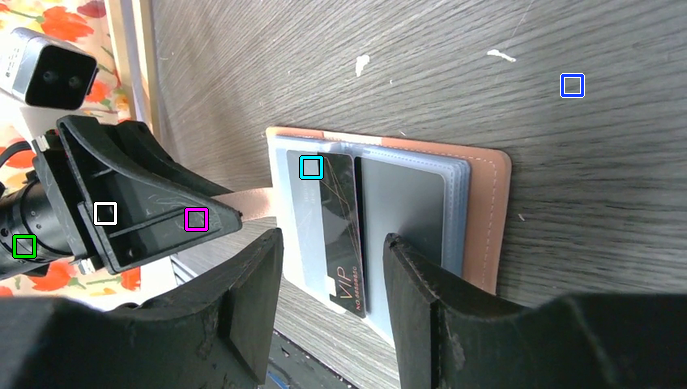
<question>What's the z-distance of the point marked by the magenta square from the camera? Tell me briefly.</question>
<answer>About 21.7 cm from the camera.</answer>
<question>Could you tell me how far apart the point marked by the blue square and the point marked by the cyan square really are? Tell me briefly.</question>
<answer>roughly 11.8 cm</answer>
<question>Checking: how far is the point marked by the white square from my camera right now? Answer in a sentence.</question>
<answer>I'd estimate 20.9 cm.</answer>
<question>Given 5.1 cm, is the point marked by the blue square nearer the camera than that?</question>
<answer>No.</answer>
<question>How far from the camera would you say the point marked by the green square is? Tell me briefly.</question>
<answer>Depth: 23.0 cm.</answer>
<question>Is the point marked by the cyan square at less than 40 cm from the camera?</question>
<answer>Yes.</answer>
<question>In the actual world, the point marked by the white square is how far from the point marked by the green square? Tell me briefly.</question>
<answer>Approximately 7.5 cm.</answer>
